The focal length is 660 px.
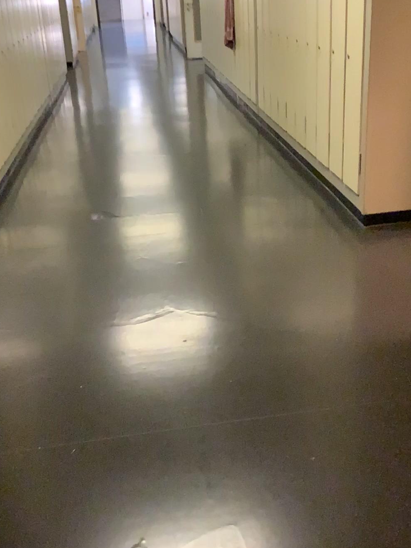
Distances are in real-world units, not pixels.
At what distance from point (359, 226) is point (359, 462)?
2.07 metres

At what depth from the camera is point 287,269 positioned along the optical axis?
3468 mm

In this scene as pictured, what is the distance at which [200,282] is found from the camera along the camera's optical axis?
3401 millimetres

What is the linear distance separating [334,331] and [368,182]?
131 centimetres

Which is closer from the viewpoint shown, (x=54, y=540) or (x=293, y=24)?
(x=54, y=540)

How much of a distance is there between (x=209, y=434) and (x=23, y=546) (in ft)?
2.26

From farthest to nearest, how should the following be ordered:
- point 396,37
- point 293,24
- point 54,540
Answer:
1. point 293,24
2. point 396,37
3. point 54,540

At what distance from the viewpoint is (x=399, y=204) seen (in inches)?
153

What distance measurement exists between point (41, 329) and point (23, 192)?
2.17 meters

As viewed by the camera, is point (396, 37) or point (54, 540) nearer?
point (54, 540)

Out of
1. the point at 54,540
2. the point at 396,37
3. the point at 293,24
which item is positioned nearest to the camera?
the point at 54,540

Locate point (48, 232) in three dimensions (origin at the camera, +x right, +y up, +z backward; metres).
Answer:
(-1.00, 0.26, -4.18)

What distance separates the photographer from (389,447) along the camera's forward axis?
7.15 feet

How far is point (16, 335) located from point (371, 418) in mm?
1604

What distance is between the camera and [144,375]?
2646 mm

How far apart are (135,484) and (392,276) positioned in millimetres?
1794

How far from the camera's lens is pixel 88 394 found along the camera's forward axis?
255 centimetres

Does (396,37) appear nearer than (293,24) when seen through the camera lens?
Yes

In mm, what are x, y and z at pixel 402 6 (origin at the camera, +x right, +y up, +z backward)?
(1056, 1436, -3440)

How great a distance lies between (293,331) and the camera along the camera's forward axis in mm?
2890

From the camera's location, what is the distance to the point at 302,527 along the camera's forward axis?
6.25 feet

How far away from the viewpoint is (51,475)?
2.15m

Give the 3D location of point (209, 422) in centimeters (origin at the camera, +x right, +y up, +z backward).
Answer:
(1, -52, -236)
